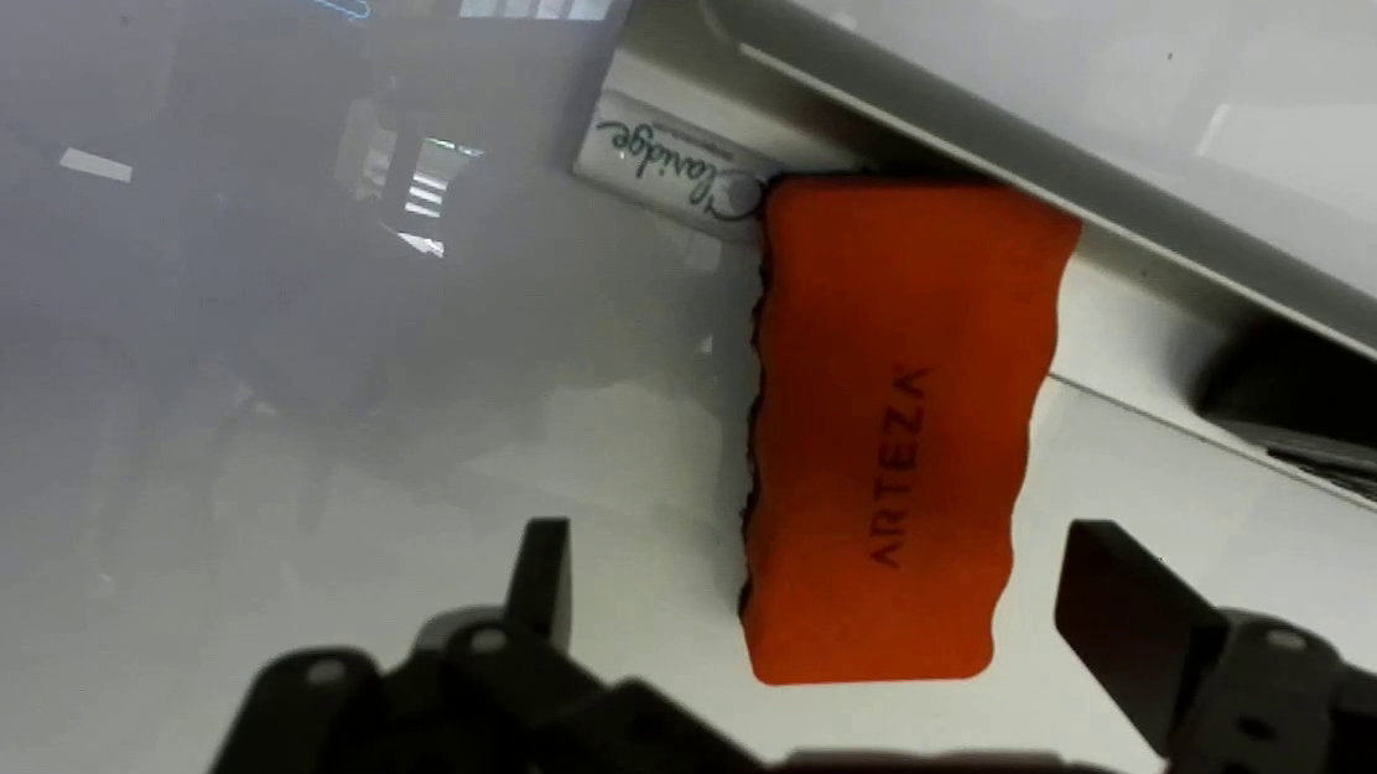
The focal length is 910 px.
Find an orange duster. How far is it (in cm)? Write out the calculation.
Location: (907, 311)
Edges: (750, 423), (1028, 442)
Size in the image = √((1028 - 750)² + (442 - 423)²) = 279 px
Real size ≈ 5.5 cm
Distance = focal length × real size / size in the image = 910 × 5.5 / 279 = 17.9 cm
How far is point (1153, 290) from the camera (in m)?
0.196
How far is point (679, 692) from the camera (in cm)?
24.1
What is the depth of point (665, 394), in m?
0.204
